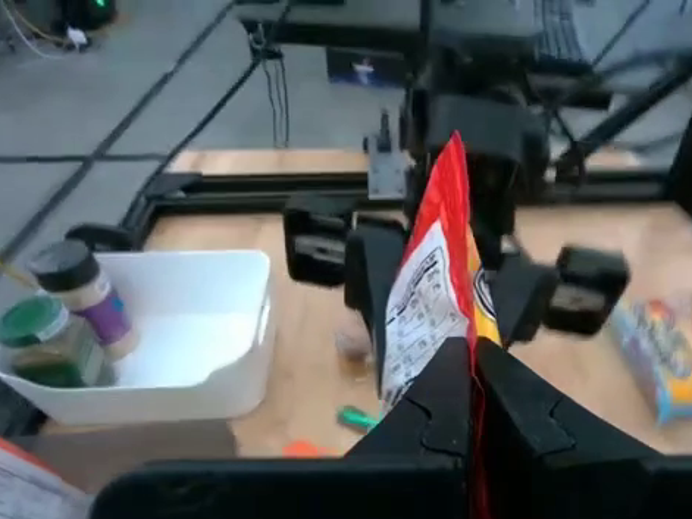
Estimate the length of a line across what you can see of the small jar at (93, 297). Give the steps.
Real span ≈ 11.5 cm
Opposite edges: (46, 248), (137, 342)
Span in the image = √((137 - 46)² + (342 - 248)²) = 131 px
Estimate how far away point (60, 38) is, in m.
3.523
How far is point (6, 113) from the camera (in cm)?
270.4
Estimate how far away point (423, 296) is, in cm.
12.8
